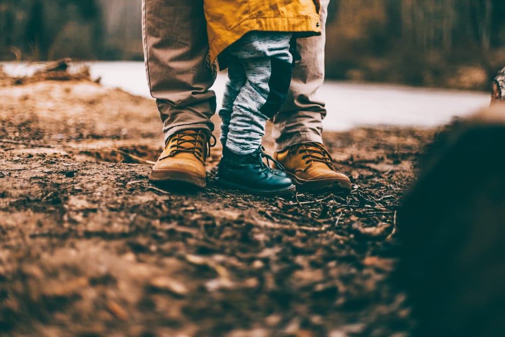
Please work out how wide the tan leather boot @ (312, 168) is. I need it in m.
0.102m

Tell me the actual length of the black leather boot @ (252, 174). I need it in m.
0.152m

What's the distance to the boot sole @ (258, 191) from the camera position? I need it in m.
1.030m

